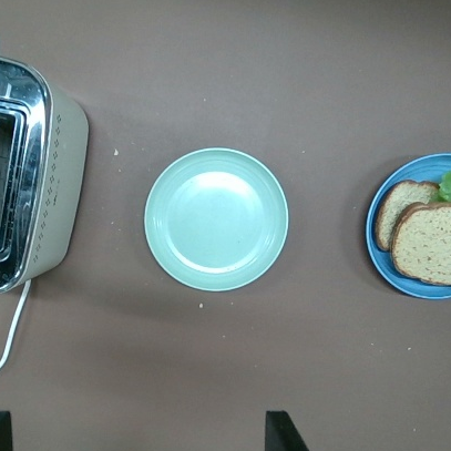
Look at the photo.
> the mint-green plate at (216, 218), width
[1] 4 centimeters
[2] 7 centimeters
[3] 20 centimeters
[4] 12 centimeters
[3] 20 centimeters
> How far into the scene is the mint-green plate at (216, 218), counting from the camera?
[1] 105 centimeters
[2] 178 centimeters
[3] 62 centimeters
[3] 62 centimeters
